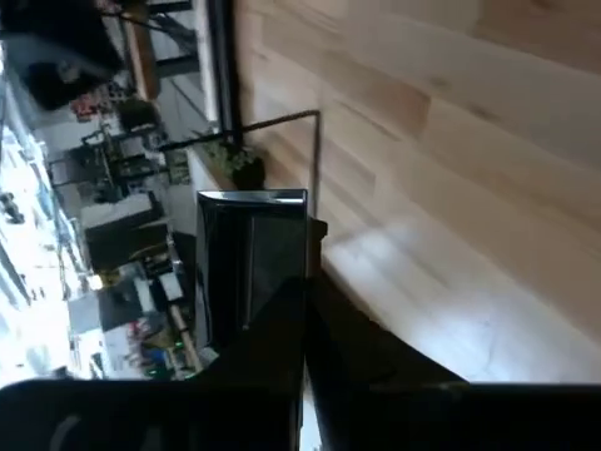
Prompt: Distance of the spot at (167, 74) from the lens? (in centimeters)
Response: 170.6 cm

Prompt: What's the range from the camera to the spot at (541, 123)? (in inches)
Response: 9.4 in

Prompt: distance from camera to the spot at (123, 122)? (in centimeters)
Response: 408.8 cm

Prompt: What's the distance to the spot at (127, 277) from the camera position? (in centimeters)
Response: 387.7 cm

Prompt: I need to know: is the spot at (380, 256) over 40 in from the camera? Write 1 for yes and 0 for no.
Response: 0

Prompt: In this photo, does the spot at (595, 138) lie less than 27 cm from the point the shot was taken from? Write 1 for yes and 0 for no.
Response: 1

